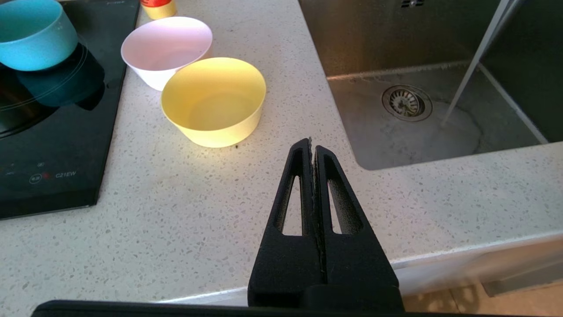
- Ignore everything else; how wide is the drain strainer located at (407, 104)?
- roughly 11.0 centimetres
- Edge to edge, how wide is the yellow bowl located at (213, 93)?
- The yellow bowl located at (213, 93): about 12.2 centimetres.
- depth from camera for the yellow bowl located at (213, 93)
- Depth: 38.3 centimetres.
